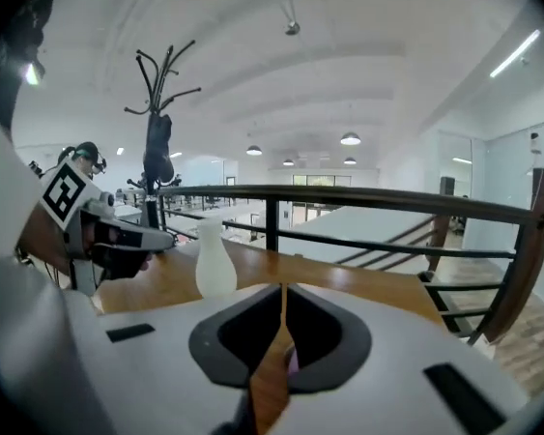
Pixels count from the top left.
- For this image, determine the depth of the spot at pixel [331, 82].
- It's 247 cm away.
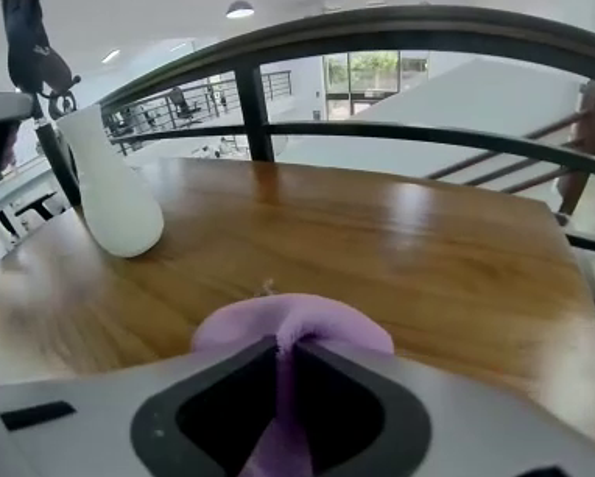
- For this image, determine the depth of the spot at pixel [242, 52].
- It's 44 cm away.
